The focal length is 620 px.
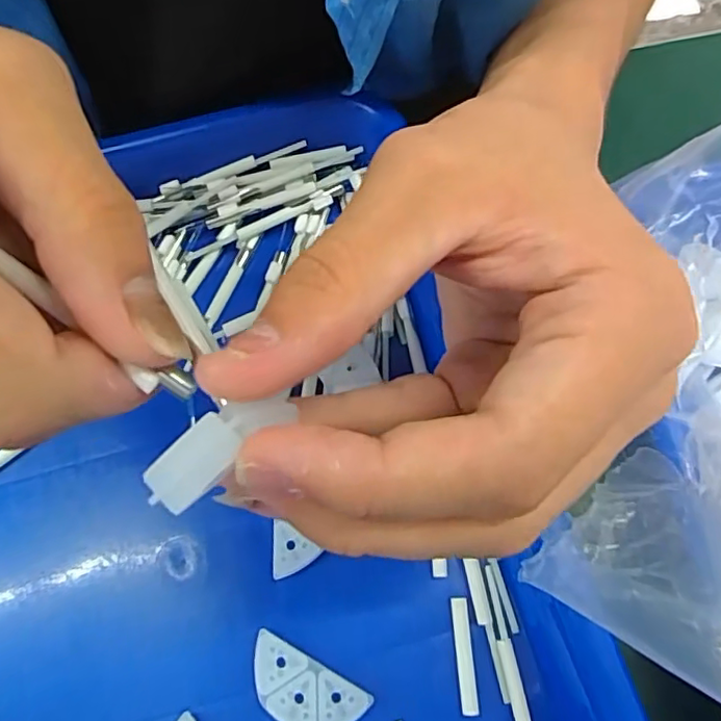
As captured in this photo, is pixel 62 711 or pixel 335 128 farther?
pixel 335 128

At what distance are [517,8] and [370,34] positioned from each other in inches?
2.46

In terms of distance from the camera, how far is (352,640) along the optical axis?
0.679ft

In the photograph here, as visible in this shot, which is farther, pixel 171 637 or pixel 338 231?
pixel 171 637

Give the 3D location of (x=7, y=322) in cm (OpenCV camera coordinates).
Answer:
(-5.8, -0.6, 9.8)

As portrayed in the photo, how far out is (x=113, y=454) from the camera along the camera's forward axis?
8.91 inches

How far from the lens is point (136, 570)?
0.214m

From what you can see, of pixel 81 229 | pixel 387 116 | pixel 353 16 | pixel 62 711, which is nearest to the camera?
pixel 81 229

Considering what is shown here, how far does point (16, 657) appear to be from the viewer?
202 millimetres

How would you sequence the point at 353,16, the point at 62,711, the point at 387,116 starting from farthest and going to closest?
the point at 387,116 > the point at 62,711 > the point at 353,16

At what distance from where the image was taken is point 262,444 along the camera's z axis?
104mm

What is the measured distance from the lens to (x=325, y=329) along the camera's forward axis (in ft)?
0.361

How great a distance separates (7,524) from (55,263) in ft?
0.497

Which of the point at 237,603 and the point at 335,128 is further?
the point at 335,128

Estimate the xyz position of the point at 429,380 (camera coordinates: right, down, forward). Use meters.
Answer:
(0.018, 0.005, 0.165)

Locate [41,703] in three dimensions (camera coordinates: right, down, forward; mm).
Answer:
(-103, 110, 197)

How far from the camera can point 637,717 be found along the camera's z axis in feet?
0.587

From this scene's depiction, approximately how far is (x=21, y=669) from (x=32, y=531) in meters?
0.044

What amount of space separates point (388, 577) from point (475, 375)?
0.298 feet

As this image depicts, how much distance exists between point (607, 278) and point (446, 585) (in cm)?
13.1

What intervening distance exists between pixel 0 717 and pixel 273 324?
0.177 m

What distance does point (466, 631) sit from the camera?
0.206 meters

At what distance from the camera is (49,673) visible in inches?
7.92
